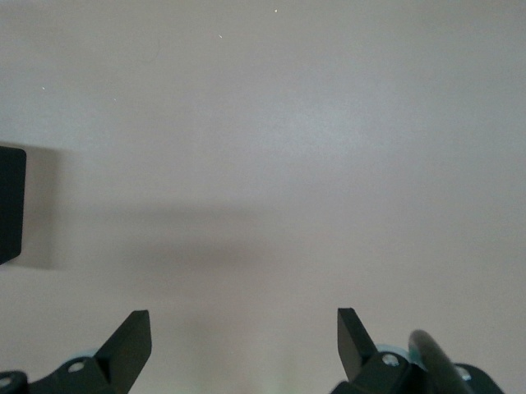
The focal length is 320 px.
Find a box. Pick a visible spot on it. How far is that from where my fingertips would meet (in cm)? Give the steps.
Where the fingertips would meet: pixel (244, 313), depth ≈ 16.4 cm
Box: pixel (10, 200), depth ≈ 60.4 cm
Forward = object depth − fingertip depth = 60.4 − 16.4 = 44.0 cm
Right of the fingertips ≈ -47.8 cm
Down from the fingertips ≈ -5.5 cm
Distance = √(forward² + right² + down²) = √(44.0² + (-47.8)² + (-5.5)²) = 65.2 cm
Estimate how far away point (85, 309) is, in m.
0.678
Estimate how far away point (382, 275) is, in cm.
66.1
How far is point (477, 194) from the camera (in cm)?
63.9
